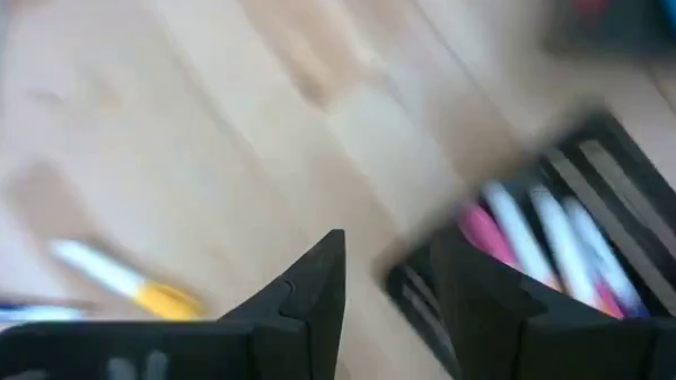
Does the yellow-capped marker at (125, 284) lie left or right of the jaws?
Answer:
Left
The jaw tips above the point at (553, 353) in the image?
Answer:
Yes
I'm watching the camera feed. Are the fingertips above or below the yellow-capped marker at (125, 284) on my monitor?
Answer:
Above
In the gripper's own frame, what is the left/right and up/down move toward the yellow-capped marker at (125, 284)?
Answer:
13.5 centimetres to the left, 6.8 centimetres down
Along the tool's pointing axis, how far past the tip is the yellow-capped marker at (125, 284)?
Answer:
6.9 centimetres
